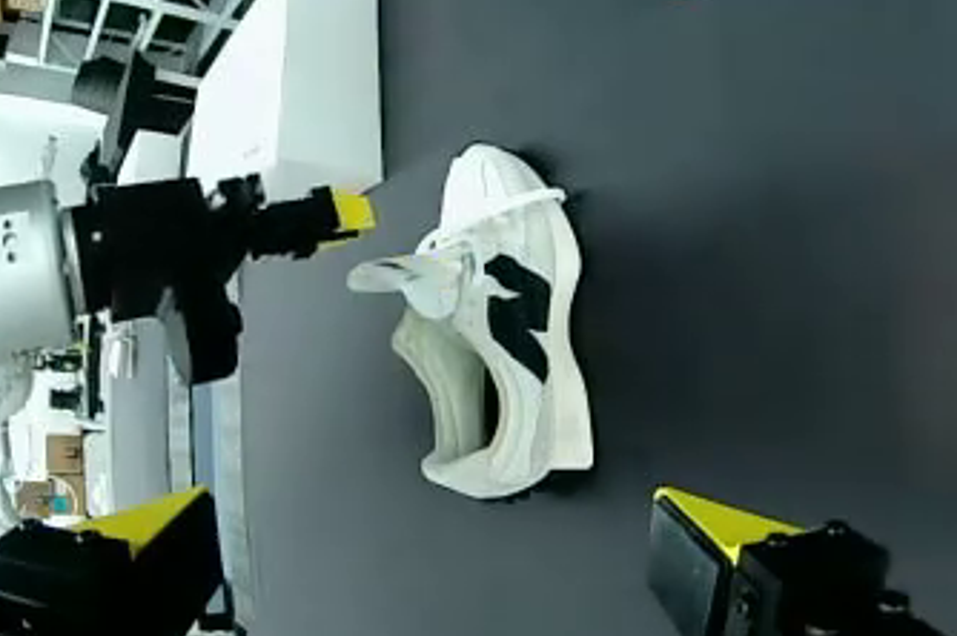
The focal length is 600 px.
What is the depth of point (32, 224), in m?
0.250
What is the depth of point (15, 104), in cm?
399.3
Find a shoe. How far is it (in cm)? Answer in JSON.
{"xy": [485, 285], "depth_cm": 44.1}
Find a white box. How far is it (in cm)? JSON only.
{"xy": [287, 104], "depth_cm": 63.3}
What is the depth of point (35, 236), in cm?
24.9
